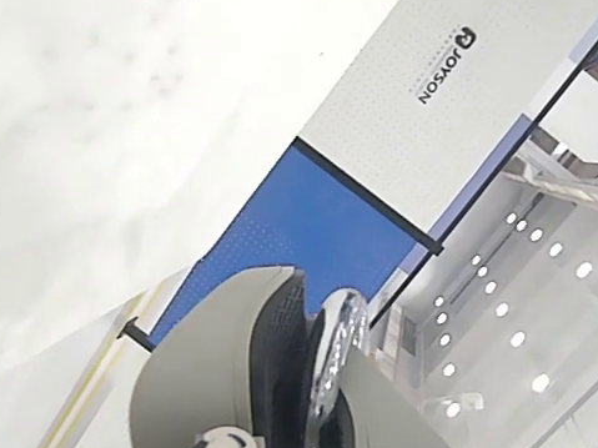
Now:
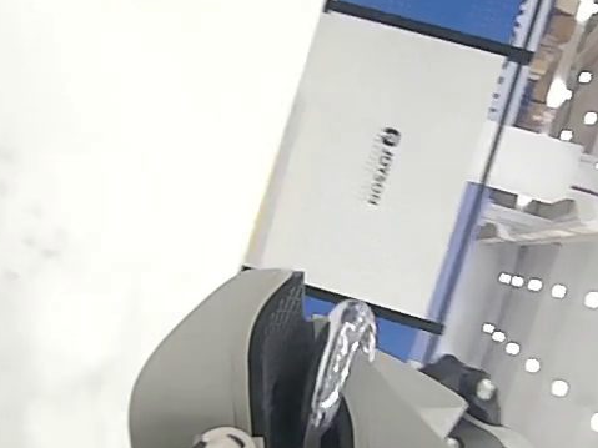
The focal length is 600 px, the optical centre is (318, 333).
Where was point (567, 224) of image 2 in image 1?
[592, 188]
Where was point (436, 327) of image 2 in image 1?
[434, 246]
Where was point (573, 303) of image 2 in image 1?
[564, 266]
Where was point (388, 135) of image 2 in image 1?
[464, 35]
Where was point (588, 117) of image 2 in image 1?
out of view
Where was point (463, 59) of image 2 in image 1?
out of view
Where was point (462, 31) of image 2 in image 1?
out of view
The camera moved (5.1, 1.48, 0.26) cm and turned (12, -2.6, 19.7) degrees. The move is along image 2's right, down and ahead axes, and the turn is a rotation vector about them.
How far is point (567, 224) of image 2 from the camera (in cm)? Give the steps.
In image 1: (592, 188)
Lens distortion: small
With the camera's turn undone = (592, 188) rotated by (-12, 2.6, -19.7) degrees = (570, 227)
Parallax in x = 570 - 567 = 3 px, too small to triangulate
Estimated depth: about 1052.4 cm
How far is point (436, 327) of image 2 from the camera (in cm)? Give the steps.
In image 1: (434, 246)
Lens distortion: small
With the camera's turn undone = (434, 246) rotated by (-12, 2.6, -19.7) degrees = (445, 331)
Parallax in x = 445 - 436 = 9 px, too small to triangulate
Estimated depth: about 325.5 cm
